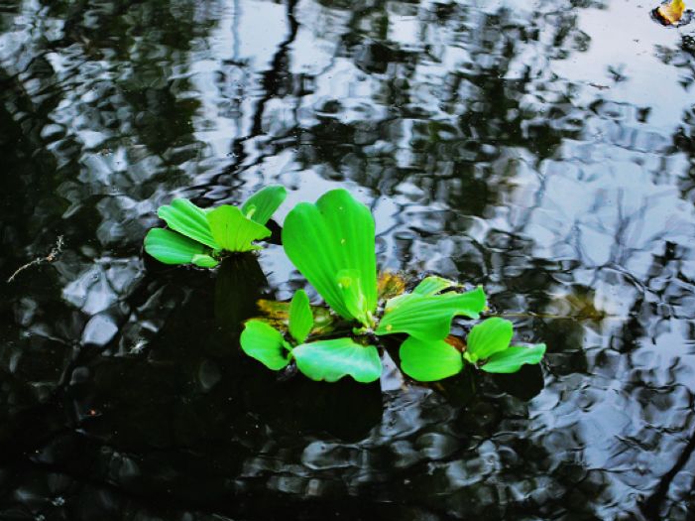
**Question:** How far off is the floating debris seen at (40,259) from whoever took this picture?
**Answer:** 98.4 cm

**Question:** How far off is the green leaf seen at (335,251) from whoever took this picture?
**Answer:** 94.1 cm

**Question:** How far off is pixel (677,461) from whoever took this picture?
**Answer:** 87.7 cm

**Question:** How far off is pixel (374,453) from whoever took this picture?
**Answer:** 87.5 cm

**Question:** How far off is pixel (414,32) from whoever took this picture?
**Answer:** 128.7 cm

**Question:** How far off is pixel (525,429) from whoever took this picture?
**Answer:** 89.1 cm

